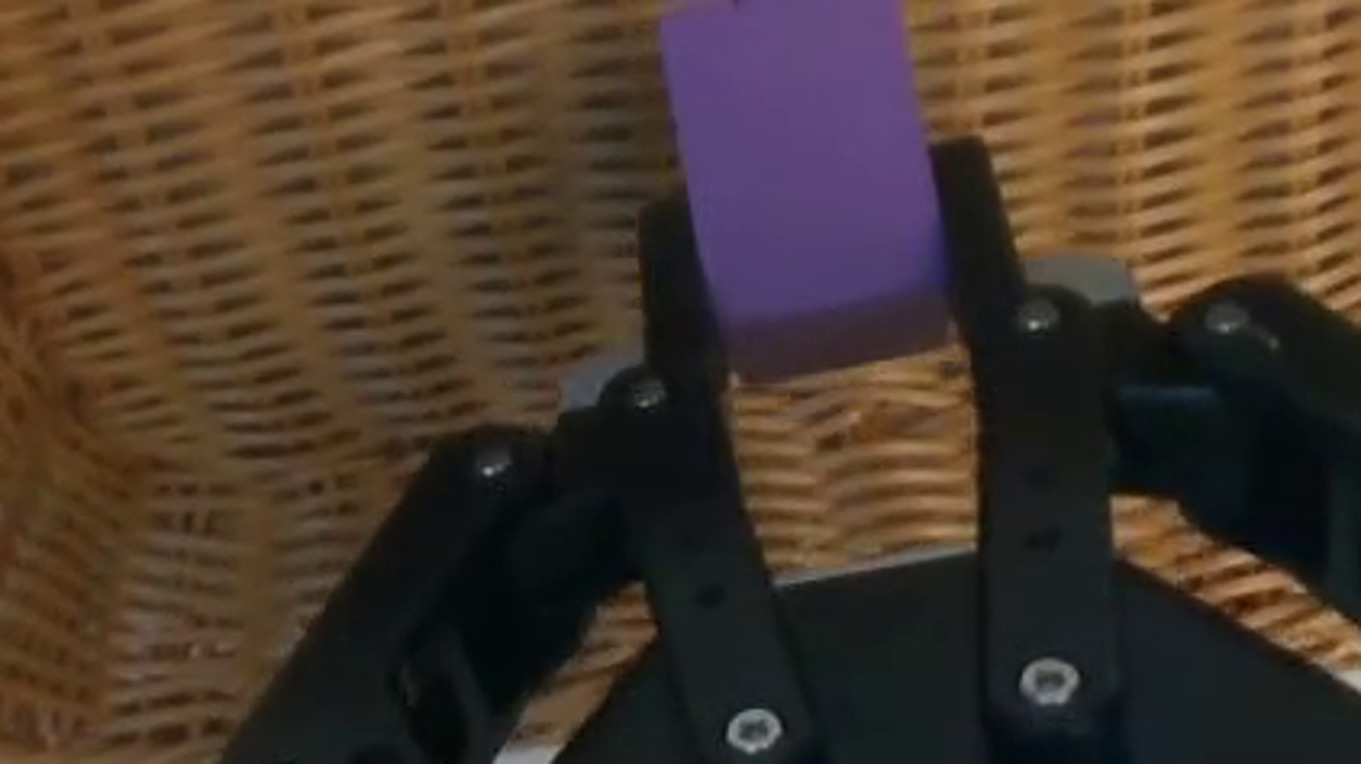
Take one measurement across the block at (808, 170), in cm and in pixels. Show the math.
True size ≈ 2.5 cm
Endpoints: (688, 194), (926, 148)
Apparent size = √((926 - 688)² + (194 - 148)²) = 242 px
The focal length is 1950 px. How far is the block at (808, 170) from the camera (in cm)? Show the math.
Depth = focal length × true size / apparent size = 1950 × 2.5 / 242 = 20.1 cm
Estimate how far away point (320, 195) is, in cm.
31.8
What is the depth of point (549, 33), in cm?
30.1
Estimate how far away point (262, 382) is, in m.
0.341
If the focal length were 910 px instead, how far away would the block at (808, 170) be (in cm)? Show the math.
Depth = focal length × true size / apparent size = 910 × 2.5 / 242 = 9.4 cm
